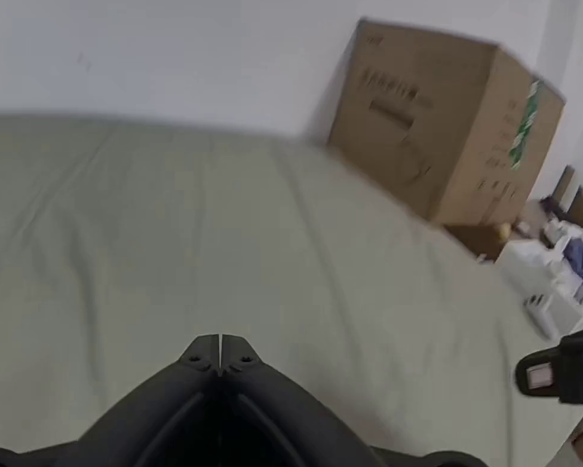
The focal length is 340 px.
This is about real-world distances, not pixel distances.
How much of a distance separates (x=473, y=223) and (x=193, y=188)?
83.4 centimetres

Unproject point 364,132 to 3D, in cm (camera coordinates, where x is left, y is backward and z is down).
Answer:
(-26.4, -114.1, -34.3)

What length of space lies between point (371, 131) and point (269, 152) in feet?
1.21

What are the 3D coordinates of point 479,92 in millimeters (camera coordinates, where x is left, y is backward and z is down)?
(-483, -726, -324)

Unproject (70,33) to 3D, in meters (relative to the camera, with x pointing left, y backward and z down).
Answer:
(0.636, -0.727, -0.589)

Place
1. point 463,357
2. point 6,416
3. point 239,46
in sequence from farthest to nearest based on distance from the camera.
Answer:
point 239,46, point 463,357, point 6,416

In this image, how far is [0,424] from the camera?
0.20 metres

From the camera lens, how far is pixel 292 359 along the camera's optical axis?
397 millimetres

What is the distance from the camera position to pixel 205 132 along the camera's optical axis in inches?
40.11

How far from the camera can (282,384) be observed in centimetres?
8.3

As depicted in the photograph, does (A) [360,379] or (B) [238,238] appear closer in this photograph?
(A) [360,379]

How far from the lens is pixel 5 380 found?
0.23 m

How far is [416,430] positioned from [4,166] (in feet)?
2.77

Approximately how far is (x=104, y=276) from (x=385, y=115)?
0.95 metres

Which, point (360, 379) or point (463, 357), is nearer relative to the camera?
point (360, 379)

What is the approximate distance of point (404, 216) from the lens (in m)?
0.89

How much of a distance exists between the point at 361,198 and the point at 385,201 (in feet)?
0.28

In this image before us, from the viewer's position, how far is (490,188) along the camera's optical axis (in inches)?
36.38

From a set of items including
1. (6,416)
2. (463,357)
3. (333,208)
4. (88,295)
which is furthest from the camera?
(333,208)

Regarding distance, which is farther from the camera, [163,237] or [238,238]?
[238,238]

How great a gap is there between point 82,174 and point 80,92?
0.47 meters

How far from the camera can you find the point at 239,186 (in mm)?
747

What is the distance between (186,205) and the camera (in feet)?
2.01
